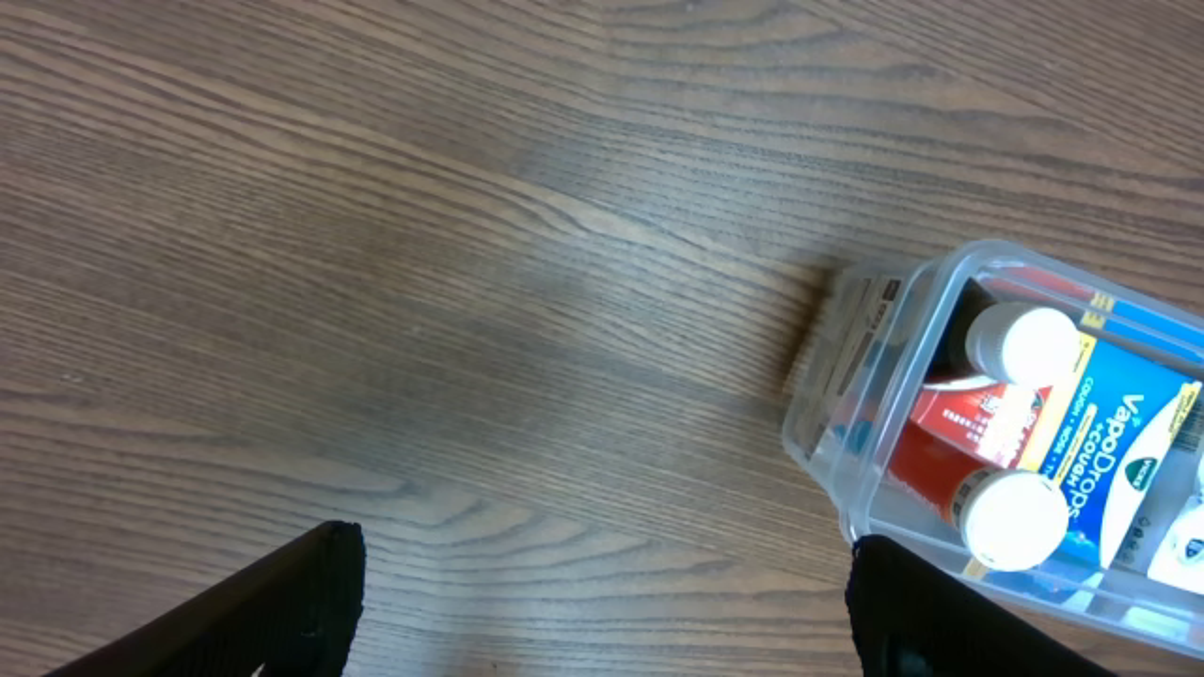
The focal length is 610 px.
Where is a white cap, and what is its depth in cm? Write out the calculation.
Location: (1022, 337)
Opposite edges: (1015, 382), (1031, 305)
Apparent size = √((1031 - 1015)² + (382 - 305)²) = 79 px
Actual size ≈ 2.8 cm
Depth = focal length · actual size / apparent size = 610 · 2.8 / 79 = 21.6 cm
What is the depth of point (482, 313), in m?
0.302
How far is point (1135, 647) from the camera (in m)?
0.387
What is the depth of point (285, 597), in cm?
7.3
